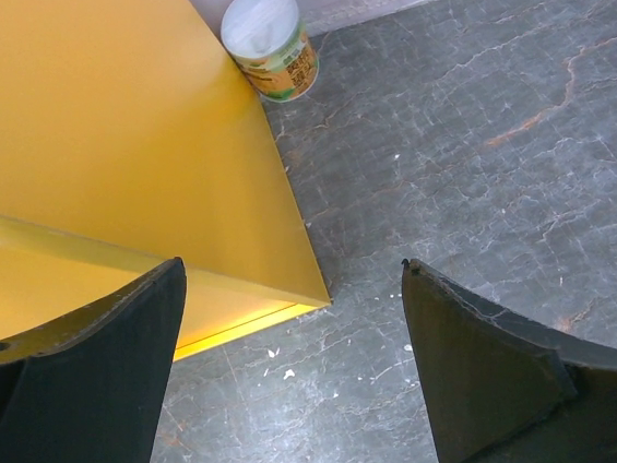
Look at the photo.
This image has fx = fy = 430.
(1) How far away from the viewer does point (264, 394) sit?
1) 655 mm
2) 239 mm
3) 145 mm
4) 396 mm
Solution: 4) 396 mm
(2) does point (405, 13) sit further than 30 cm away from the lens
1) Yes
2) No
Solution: 1) Yes
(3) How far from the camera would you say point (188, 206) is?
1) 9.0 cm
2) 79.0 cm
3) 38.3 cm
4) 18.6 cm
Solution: 4) 18.6 cm
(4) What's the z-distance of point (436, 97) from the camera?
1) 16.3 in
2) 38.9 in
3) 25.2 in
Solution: 1) 16.3 in
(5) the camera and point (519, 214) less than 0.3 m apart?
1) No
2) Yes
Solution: 1) No
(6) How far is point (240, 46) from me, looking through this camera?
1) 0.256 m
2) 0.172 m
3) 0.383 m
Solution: 3) 0.383 m
